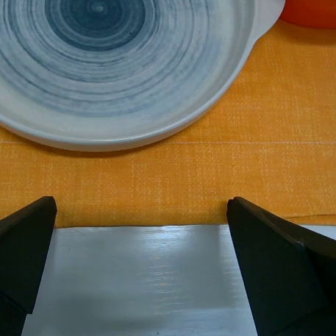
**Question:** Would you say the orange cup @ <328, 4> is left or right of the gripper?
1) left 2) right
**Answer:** 2

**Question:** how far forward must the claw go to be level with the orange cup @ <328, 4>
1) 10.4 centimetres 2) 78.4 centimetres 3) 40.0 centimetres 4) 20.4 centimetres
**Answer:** 1

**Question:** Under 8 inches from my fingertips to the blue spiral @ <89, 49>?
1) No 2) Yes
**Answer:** 2

